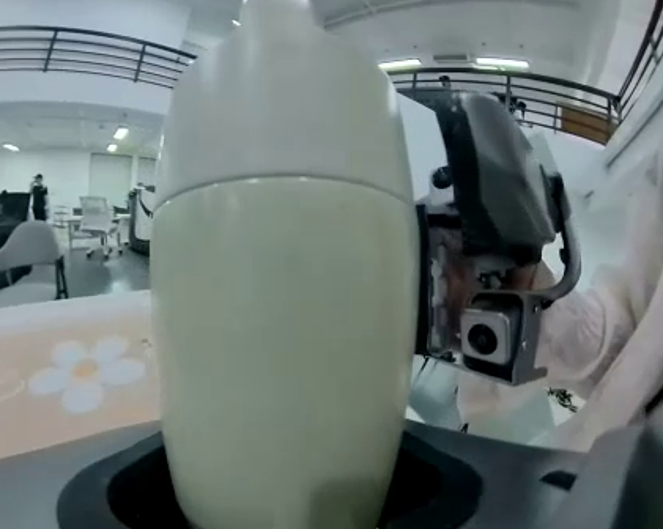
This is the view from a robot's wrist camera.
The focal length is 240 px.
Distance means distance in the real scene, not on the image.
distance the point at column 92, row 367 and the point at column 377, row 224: 42.7 centimeters
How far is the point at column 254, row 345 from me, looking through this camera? 5.9 centimeters
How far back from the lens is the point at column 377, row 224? 7.6 centimeters
